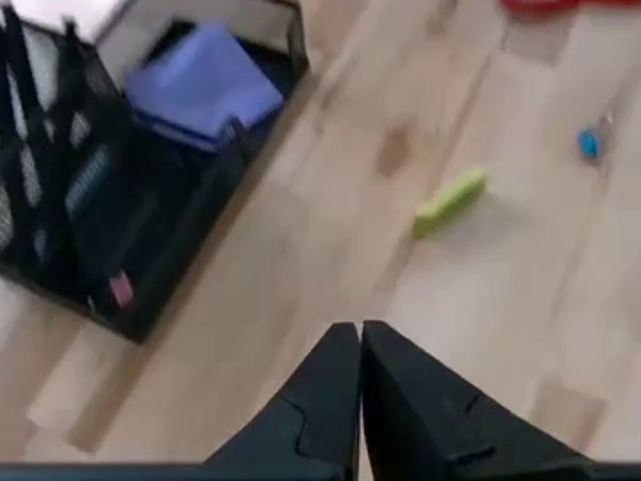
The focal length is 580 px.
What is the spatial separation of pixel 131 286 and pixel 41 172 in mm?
75

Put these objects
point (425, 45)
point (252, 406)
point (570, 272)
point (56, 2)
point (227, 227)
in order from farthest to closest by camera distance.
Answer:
point (56, 2) → point (425, 45) → point (227, 227) → point (570, 272) → point (252, 406)

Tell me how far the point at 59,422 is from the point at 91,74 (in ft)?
0.569

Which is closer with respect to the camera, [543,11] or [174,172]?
[174,172]

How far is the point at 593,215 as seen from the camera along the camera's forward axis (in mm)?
320

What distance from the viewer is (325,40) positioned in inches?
15.38

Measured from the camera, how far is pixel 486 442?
0.206 feet

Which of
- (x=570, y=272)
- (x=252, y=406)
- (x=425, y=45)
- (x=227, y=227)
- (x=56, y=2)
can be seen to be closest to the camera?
(x=252, y=406)

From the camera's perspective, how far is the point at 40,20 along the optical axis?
418mm

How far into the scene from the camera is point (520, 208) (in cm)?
32.5

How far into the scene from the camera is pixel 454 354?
291 mm

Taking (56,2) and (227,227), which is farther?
(56,2)

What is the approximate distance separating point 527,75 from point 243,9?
182 mm

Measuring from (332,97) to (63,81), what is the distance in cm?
16.4

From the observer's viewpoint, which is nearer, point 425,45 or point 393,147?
point 393,147

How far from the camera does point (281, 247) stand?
1.065 feet

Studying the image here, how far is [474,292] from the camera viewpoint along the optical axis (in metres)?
0.305

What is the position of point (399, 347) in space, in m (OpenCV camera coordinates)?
(0.013, 0.017, 0.093)

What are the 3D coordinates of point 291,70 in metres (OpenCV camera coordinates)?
(-0.018, -0.107, 0.366)

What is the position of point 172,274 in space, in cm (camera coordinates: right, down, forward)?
(-7.8, 1.8, 30.3)

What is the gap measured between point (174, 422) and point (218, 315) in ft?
0.193

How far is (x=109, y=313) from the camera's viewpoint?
309mm

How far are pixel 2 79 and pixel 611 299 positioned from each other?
32.0 cm
